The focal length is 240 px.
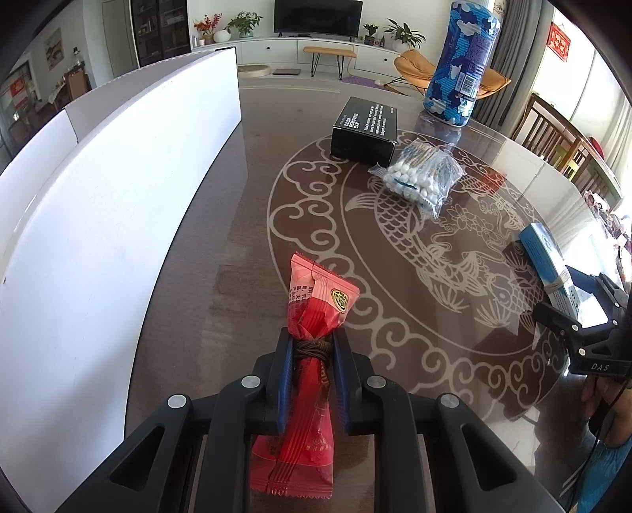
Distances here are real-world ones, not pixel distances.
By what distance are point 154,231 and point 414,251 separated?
181 millimetres

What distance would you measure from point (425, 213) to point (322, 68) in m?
2.638

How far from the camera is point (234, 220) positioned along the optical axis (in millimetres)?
170

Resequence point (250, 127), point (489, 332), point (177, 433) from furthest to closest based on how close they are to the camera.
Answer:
1. point (250, 127)
2. point (489, 332)
3. point (177, 433)

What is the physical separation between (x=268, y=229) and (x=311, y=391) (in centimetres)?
11.4

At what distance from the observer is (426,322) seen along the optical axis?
0.140m

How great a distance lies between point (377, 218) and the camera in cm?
18.0

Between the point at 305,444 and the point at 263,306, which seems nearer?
the point at 305,444

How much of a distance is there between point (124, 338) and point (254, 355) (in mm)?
78

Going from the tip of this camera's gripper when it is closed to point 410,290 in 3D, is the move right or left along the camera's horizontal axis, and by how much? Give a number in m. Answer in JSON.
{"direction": "right", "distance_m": 0.067}

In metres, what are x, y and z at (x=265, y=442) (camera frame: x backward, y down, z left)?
(-0.080, 0.068, 0.018)

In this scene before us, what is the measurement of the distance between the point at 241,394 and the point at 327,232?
0.413 ft

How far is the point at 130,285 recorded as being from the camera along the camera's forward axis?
0.365 ft

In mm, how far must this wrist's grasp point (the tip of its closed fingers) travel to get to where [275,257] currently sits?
56

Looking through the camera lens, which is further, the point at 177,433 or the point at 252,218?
the point at 252,218

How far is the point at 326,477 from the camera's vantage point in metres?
0.073

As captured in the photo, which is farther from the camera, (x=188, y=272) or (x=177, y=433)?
(x=188, y=272)

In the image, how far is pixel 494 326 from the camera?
140mm

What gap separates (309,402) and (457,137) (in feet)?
1.348

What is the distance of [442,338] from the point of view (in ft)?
0.443

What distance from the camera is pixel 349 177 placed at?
202 millimetres

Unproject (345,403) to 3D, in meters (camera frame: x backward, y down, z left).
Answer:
(-0.071, 0.042, -0.012)

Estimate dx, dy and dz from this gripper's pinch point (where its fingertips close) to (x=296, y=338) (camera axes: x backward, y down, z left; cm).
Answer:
(2.4, -0.6, 0.6)

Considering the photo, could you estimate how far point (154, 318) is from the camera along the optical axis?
129mm

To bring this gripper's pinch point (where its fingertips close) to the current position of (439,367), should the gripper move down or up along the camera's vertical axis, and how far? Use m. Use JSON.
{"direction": "down", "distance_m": 0.023}

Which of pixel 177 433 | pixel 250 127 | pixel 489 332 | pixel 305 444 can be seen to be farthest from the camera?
pixel 250 127

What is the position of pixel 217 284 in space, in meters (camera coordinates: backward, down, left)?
(-0.144, 0.007, 0.058)
